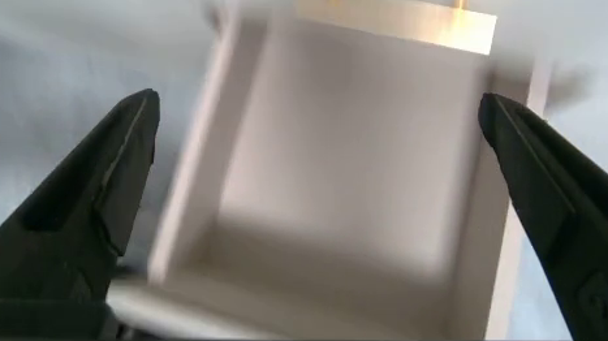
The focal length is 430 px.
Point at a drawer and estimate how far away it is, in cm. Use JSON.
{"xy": [332, 237], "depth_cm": 53.4}
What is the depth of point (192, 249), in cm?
48.2
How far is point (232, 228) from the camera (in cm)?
55.0
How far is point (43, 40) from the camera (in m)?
0.712
